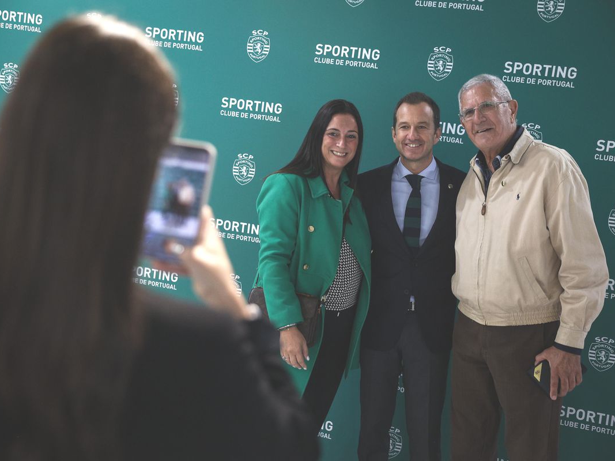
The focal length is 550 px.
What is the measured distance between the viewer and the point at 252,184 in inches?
133

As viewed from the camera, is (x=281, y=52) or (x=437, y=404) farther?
(x=281, y=52)

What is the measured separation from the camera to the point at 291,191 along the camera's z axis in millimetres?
2521

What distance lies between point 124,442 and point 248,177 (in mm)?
2705

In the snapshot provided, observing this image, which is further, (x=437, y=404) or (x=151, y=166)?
(x=437, y=404)

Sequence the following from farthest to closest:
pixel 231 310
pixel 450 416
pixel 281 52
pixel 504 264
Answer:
pixel 281 52, pixel 450 416, pixel 504 264, pixel 231 310

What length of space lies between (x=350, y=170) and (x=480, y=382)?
116cm

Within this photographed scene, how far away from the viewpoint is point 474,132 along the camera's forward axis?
2.51m

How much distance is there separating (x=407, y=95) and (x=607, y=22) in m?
1.10

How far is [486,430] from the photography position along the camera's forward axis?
2.60 m

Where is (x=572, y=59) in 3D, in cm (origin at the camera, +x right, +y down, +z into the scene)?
(137, -89, 287)

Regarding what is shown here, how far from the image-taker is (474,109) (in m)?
2.50

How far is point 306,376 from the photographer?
2568mm

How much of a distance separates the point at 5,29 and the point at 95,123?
3.68m

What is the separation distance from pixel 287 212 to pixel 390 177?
1.83ft

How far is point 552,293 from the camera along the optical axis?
233cm

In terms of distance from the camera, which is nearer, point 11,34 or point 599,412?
point 599,412

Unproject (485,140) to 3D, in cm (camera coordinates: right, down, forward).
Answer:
(80, -40, 247)

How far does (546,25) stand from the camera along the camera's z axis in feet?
9.48

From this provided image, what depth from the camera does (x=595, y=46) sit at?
284 cm

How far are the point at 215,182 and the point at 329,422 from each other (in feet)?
5.30

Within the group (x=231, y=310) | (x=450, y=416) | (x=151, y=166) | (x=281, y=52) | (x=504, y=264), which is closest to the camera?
(x=151, y=166)

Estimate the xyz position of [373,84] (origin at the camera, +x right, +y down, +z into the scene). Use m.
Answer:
(0.37, -0.82, 3.13)
